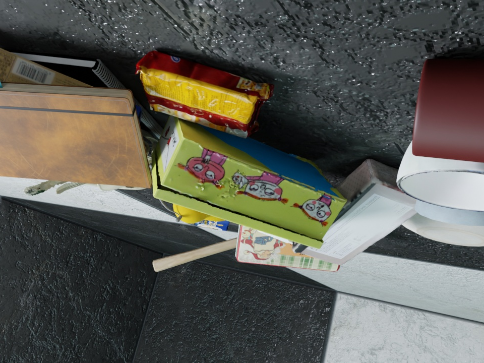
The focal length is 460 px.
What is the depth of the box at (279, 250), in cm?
89.1
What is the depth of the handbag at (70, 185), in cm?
70.4
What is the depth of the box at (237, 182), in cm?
57.2
